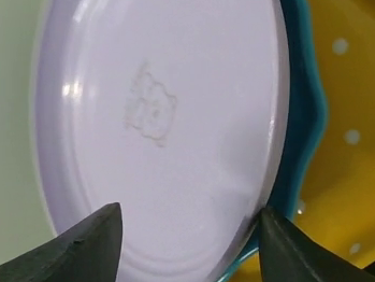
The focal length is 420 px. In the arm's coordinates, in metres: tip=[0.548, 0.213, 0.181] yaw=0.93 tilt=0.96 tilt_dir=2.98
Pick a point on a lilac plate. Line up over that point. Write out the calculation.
Lilac plate: at (158, 110)
Where the gripper would land: (234, 202)
Gap right in the picture: about -0.052 m
Gap up in the picture: about 0.040 m
Picture right, in the arm's axes = (cos(yaw), sin(yaw)) = (cos(0.93), sin(0.93)) = (0.598, 0.802)
Picture up, in the arm's axes = (-sin(yaw), cos(yaw)) = (-0.802, 0.598)
Move = gap right * picture right + gap up * picture up = -0.052 * (0.598, 0.802) + 0.040 * (-0.802, 0.598) = (-0.063, -0.018) m
Target = tip + move = (0.548, 0.213) + (-0.063, -0.018) = (0.485, 0.195) m
Distance to move = sqrt((-0.063)^2 + (-0.018)^2) = 0.066 m
Lined up already (within 0.02 m)? 0.066 >= 0.02, so no
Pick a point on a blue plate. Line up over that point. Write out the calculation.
Blue plate: at (304, 110)
Where the gripper would land: (234, 202)
Gap right in the picture: about 0.026 m
Gap up in the picture: about 0.038 m
Picture right, in the arm's axes = (cos(yaw), sin(yaw)) = (cos(0.93), sin(0.93)) = (0.598, 0.802)
Picture up, in the arm's axes = (-sin(yaw), cos(yaw)) = (-0.802, 0.598)
Move = gap right * picture right + gap up * picture up = 0.026 * (0.598, 0.802) + 0.038 * (-0.802, 0.598) = (-0.015, 0.044) m
Target = tip + move = (0.548, 0.213) + (-0.015, 0.044) = (0.533, 0.257) m
Distance to move = sqrt((-0.015)^2 + 0.044^2) = 0.046 m
Lined up already (within 0.02 m)? 0.046 >= 0.02, so no
